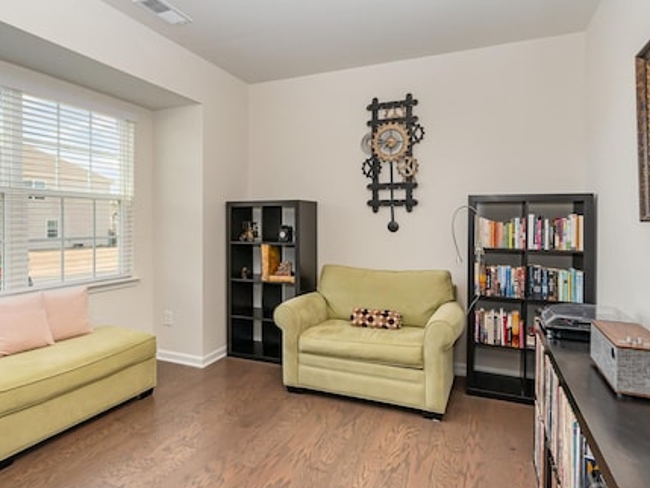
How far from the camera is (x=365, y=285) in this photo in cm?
351

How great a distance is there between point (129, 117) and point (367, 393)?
3013 millimetres

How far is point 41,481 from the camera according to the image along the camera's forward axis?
2115 millimetres

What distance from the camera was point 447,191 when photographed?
352cm

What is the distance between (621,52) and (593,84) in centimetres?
68

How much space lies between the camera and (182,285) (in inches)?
149

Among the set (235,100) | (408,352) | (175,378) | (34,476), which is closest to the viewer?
(34,476)

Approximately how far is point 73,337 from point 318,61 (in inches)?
115

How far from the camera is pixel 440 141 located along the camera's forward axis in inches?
139

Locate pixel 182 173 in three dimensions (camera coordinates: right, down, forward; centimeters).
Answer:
(-129, -65, 372)

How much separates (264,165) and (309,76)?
1.00 meters

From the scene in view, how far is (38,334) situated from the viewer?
8.85 ft

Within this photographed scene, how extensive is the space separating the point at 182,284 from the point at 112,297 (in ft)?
1.87

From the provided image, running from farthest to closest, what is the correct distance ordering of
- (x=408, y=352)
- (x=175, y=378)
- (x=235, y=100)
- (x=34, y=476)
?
1. (x=235, y=100)
2. (x=175, y=378)
3. (x=408, y=352)
4. (x=34, y=476)

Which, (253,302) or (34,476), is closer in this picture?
(34,476)

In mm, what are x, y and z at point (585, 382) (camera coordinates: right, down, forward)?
(871, 459, 1409)

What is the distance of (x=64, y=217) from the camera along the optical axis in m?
3.18

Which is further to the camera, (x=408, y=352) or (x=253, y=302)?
(x=253, y=302)

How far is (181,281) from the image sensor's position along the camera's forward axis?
12.5 feet

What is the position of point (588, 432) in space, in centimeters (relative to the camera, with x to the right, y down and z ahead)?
(68, 49, 110)

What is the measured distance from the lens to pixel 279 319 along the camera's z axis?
3.09 meters

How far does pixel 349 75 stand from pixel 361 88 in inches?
7.3

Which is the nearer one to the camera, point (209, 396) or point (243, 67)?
point (209, 396)
